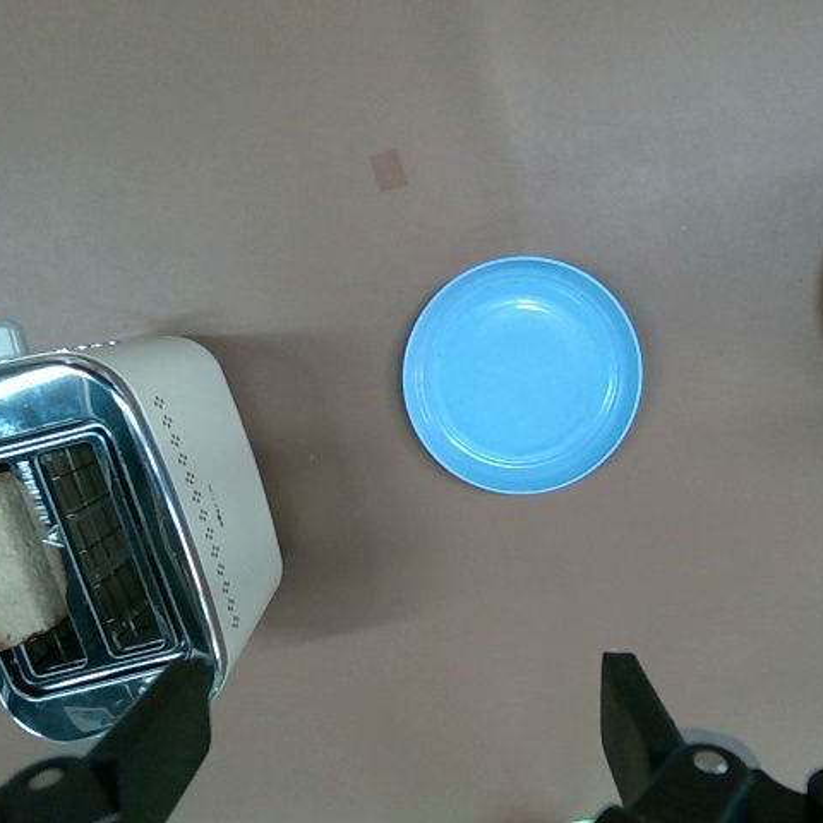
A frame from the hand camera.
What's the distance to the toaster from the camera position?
39.3 centimeters.
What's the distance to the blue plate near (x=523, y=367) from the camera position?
56.4 centimeters.
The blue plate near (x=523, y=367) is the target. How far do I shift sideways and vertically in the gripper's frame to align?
Right by 7.1 centimeters; up by 7.0 centimeters.
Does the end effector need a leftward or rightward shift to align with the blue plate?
Right.
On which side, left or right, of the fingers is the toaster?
Left.
